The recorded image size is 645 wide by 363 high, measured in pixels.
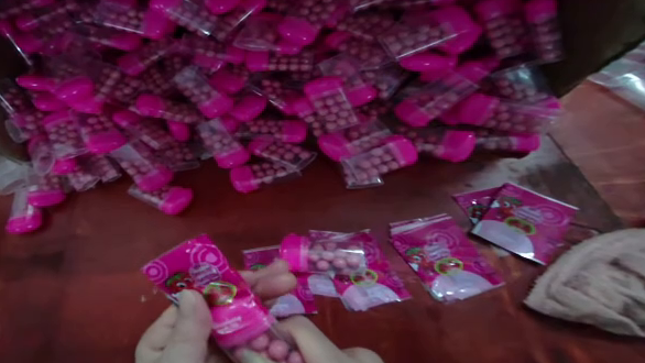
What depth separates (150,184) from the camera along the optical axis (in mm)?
336

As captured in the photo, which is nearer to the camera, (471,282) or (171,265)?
(171,265)

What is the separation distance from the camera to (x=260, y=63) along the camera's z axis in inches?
13.16

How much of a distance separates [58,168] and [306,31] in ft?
1.034

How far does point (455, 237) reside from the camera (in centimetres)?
34.2

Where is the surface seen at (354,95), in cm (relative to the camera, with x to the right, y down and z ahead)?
(3.2, -11.3, 35.0)

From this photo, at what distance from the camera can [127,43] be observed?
292 millimetres

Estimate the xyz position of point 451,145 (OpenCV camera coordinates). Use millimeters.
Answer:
(113, -46, 351)

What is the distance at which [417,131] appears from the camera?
372 millimetres

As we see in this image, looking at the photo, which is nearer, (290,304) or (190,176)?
(290,304)

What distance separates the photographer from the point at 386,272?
0.330 m

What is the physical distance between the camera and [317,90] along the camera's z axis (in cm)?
33.7

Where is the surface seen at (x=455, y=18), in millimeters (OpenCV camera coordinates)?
(110, -180, 299)

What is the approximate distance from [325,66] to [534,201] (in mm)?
241

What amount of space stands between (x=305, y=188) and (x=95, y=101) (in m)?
0.238

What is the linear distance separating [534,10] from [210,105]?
0.947 ft

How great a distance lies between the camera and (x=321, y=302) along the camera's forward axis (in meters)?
0.319

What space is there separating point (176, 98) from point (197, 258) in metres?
0.235

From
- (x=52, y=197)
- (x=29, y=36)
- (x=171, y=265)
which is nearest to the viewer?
(x=171, y=265)

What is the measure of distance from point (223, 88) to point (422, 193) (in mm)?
233

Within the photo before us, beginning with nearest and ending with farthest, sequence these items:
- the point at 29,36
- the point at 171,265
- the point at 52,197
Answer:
the point at 171,265 → the point at 29,36 → the point at 52,197

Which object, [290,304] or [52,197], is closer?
[290,304]

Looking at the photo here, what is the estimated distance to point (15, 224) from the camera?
340 mm
